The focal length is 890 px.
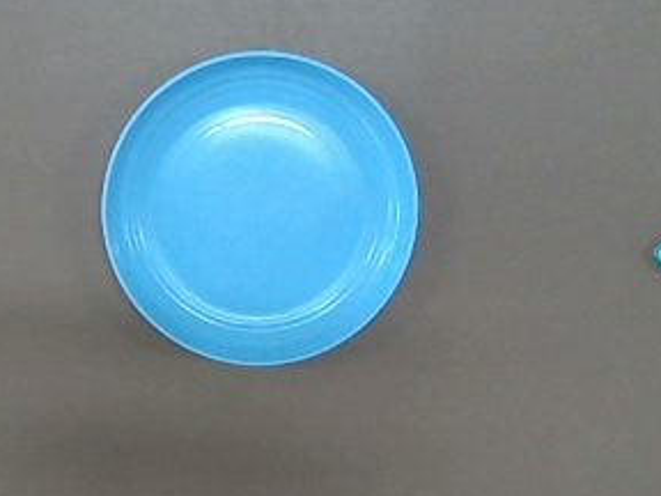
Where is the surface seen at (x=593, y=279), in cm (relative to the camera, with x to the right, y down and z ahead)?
(17.1, 2.1, 61.8)

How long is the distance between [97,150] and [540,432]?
0.35 metres

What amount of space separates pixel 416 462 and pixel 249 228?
20.0 centimetres

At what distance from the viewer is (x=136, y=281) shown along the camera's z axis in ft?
1.83

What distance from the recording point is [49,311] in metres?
0.57

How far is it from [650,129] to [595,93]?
0.143 ft

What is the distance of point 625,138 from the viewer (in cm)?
60.8

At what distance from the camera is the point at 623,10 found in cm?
59.6

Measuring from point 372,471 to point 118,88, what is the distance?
30.9 centimetres

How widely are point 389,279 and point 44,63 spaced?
257 millimetres

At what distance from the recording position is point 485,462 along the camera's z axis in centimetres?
62.5

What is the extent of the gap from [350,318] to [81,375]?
18.3cm

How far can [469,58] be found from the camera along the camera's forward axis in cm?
58.7

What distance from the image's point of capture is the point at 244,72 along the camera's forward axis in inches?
21.76

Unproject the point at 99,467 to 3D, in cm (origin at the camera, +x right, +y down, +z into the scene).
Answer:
(-15.8, 15.0, 58.9)

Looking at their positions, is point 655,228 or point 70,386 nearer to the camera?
point 70,386

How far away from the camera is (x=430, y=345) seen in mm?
609

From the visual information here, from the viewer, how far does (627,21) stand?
598mm

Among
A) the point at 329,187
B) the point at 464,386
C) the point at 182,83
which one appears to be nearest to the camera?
the point at 182,83

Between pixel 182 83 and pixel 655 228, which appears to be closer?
pixel 182 83

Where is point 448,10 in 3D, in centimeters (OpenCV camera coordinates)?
(7.2, -14.8, 58.1)

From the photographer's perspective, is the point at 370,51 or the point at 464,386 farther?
the point at 464,386

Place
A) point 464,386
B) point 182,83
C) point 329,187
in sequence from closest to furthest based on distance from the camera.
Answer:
point 182,83 < point 329,187 < point 464,386
